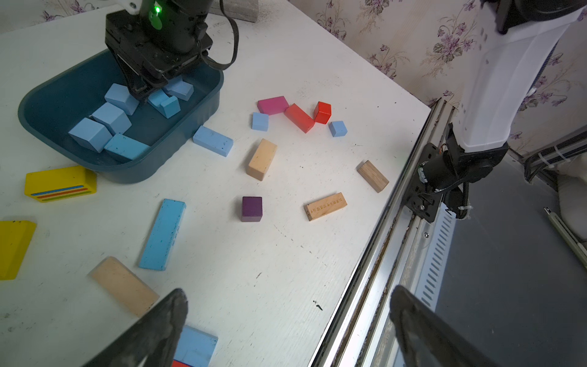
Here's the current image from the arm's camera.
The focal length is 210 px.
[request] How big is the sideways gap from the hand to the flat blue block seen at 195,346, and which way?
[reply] Left: 4.3 inches
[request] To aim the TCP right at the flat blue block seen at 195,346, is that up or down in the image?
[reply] Down
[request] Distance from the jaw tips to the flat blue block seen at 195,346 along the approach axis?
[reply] 2.7 inches
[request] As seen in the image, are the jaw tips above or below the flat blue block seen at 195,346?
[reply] Above
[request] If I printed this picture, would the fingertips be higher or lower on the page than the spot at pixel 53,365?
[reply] Higher
